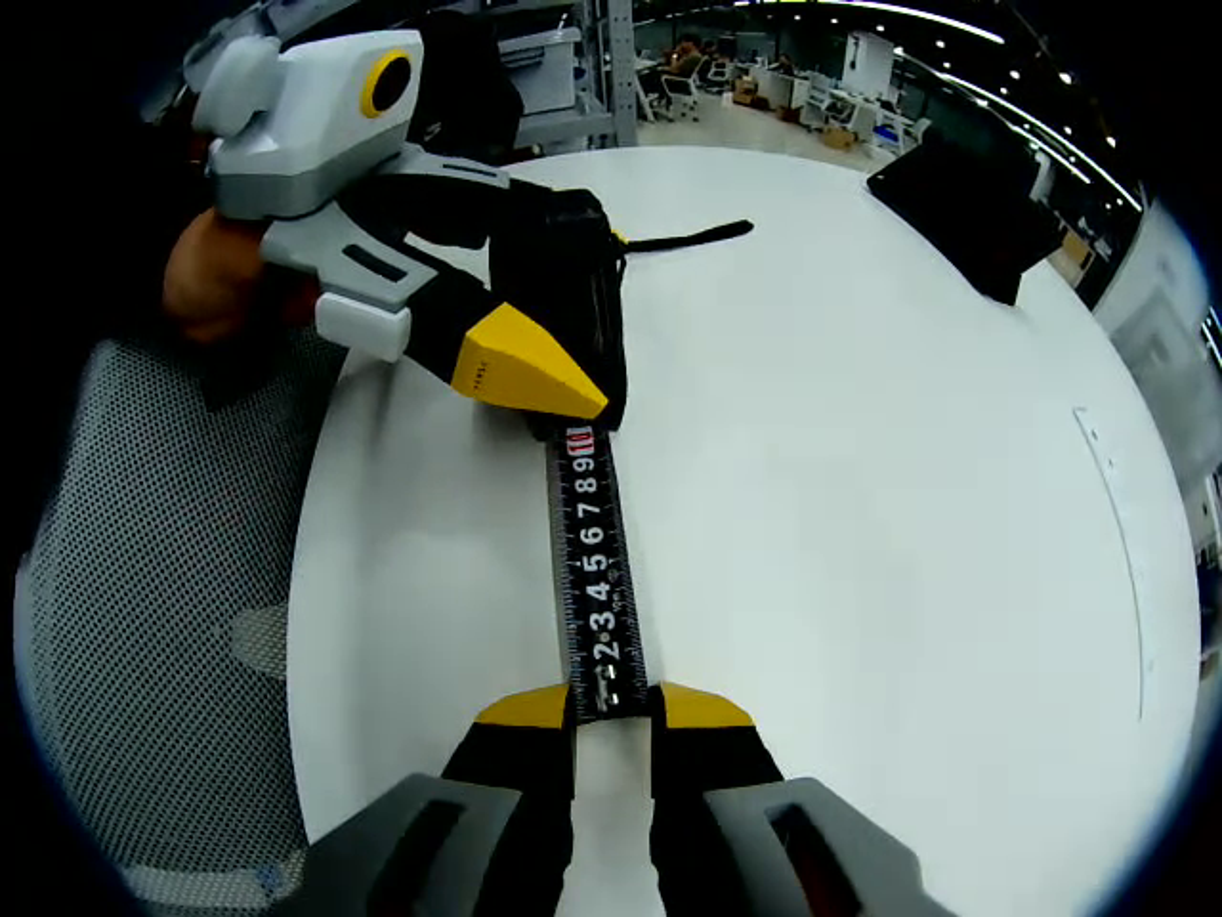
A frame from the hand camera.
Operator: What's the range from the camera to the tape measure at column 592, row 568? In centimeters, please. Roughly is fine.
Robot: 12 centimeters
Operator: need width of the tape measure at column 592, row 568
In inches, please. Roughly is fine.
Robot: 1 inch
